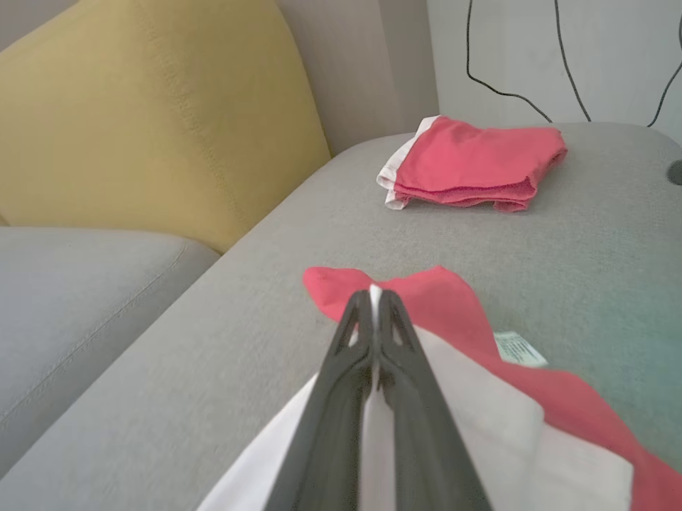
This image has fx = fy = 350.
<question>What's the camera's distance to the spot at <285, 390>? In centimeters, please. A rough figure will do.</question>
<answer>24 centimeters</answer>
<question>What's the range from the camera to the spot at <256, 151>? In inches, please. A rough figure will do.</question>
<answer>21 inches</answer>
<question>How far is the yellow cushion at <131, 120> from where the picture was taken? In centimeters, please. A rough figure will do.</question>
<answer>53 centimeters</answer>
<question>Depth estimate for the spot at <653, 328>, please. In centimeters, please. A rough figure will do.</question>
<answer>20 centimeters</answer>
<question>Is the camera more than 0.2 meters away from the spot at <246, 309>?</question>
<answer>yes</answer>
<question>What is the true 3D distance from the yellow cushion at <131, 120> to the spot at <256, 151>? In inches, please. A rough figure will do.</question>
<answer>7 inches</answer>
